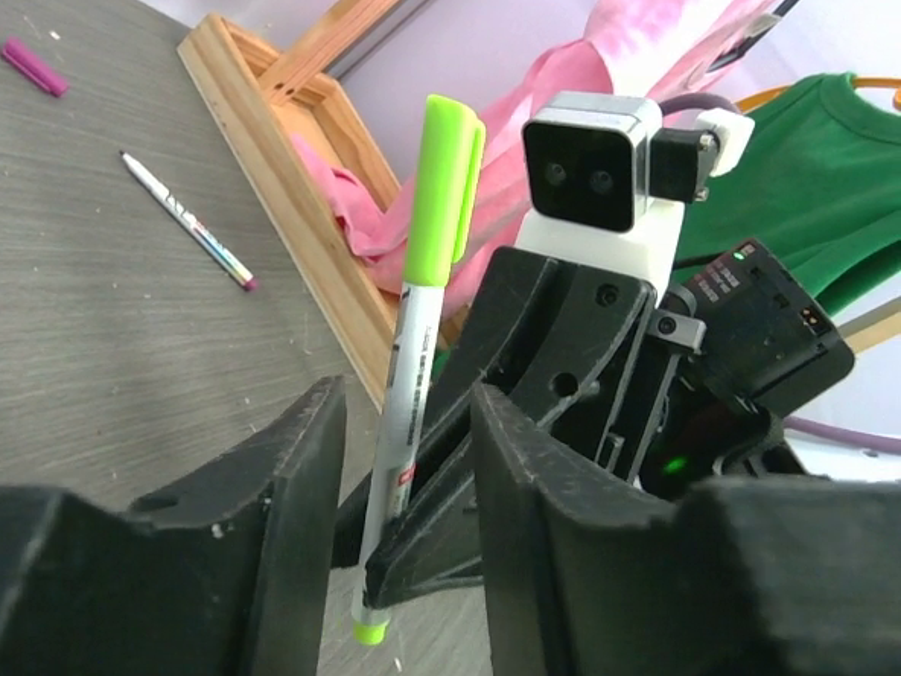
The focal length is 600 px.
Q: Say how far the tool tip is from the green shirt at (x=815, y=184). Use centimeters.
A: Approx. 43.7 cm
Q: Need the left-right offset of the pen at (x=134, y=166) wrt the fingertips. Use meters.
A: Left by 0.197 m
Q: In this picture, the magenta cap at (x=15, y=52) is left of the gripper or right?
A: Left
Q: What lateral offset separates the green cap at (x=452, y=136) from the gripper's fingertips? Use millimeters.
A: Right by 10 mm
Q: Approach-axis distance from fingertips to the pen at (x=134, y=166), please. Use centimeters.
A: Approx. 27.1 cm
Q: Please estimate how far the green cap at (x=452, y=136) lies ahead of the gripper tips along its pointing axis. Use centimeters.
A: Approx. 3.1 cm
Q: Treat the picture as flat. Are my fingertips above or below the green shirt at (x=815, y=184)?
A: Below
